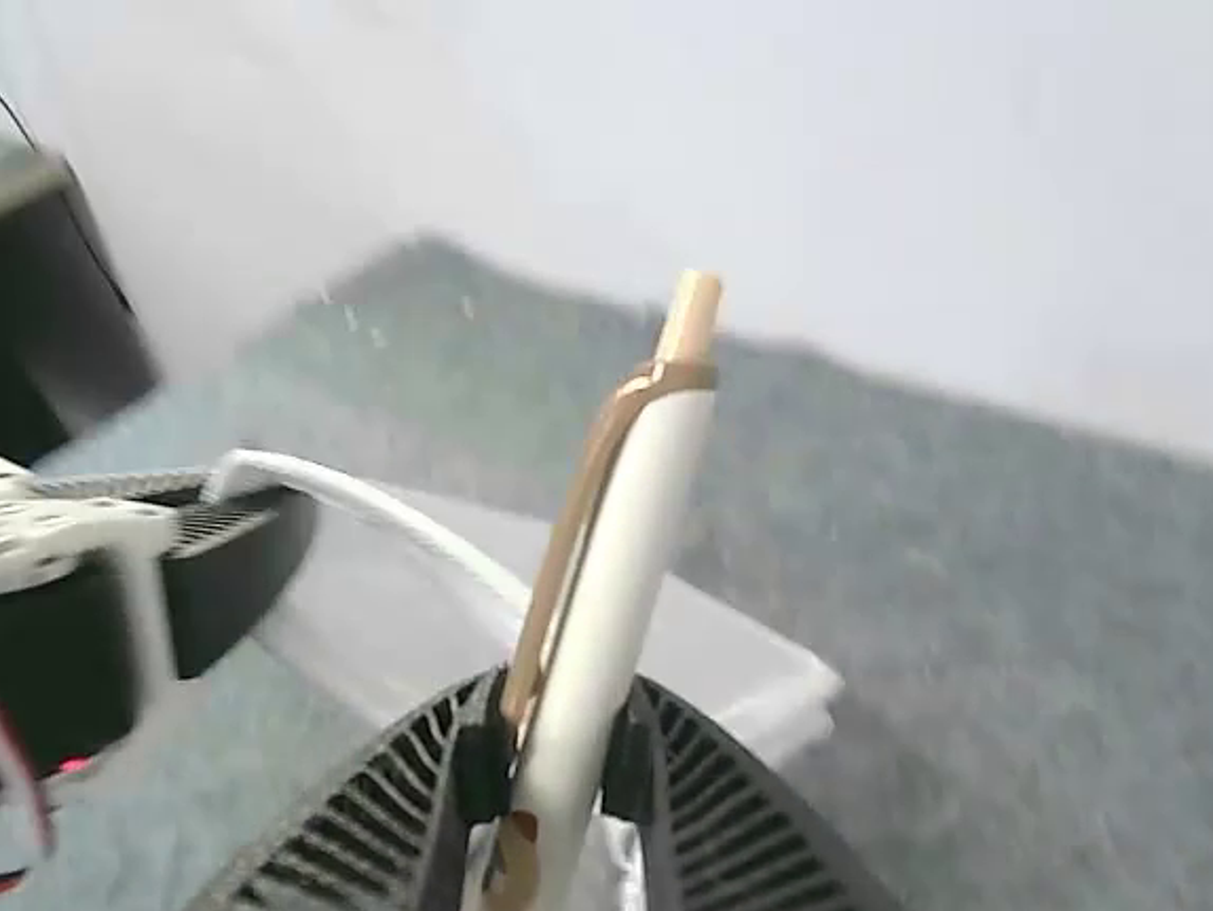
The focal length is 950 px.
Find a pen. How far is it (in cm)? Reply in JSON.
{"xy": [616, 533], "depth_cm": 12.4}
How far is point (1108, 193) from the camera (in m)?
0.467
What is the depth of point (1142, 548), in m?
0.480
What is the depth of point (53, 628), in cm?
14.6
